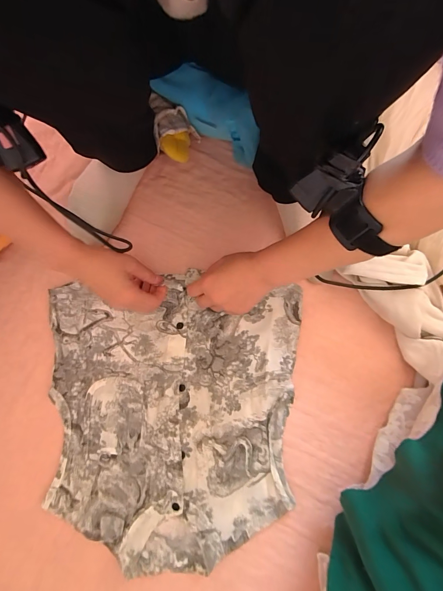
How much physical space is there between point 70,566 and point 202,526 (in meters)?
0.19

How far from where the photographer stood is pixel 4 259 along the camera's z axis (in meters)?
0.49

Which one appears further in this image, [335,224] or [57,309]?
[57,309]

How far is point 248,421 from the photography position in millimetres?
452

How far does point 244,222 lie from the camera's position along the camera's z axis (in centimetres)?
51.4

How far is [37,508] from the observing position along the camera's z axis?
43.8 cm

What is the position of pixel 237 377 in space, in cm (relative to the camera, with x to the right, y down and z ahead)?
(2.4, 11.9, 46.0)

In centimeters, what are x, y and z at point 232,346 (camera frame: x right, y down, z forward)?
(1.7, 7.6, 46.7)

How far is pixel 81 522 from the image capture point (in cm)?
41.9

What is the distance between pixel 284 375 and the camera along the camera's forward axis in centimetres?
44.7

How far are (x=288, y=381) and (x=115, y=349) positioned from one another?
257 mm

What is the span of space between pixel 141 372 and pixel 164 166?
1.098 feet

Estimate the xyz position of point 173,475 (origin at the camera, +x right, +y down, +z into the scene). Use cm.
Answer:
(-6.6, 24.6, 43.3)

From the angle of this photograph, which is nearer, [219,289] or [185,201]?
[219,289]

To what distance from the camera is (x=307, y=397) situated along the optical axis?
0.46 metres

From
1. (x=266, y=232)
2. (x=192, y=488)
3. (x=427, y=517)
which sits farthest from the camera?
(x=266, y=232)

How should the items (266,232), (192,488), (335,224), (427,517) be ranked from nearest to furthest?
(335,224), (427,517), (192,488), (266,232)

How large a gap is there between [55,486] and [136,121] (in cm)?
47.9

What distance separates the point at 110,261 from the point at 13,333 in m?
0.22

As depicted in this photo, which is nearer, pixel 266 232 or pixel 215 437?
pixel 215 437

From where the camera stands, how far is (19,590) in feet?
1.36

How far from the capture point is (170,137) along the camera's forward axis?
45.8 centimetres

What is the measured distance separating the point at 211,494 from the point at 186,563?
92 mm
